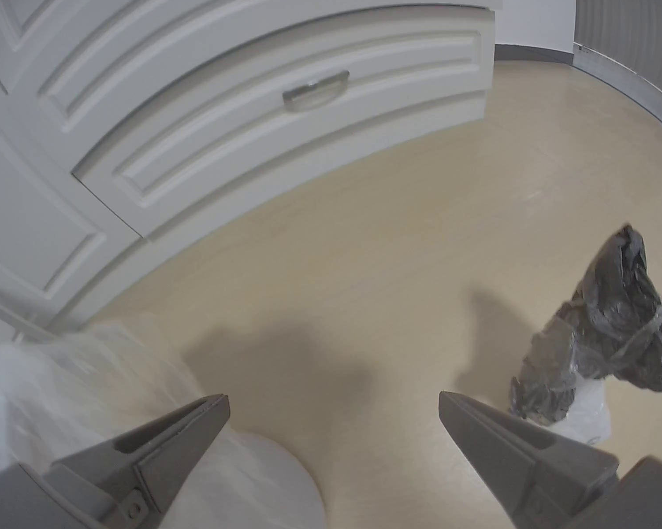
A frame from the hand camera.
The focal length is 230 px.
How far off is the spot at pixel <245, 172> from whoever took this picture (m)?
0.373 meters
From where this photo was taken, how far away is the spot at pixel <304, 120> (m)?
0.343 meters
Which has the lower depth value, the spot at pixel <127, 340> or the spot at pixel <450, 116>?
The spot at pixel <127, 340>
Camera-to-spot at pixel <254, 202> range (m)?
0.432 meters
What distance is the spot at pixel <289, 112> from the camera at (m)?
0.325 meters
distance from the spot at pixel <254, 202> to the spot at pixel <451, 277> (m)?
0.369 meters
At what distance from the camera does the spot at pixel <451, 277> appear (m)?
0.262 meters
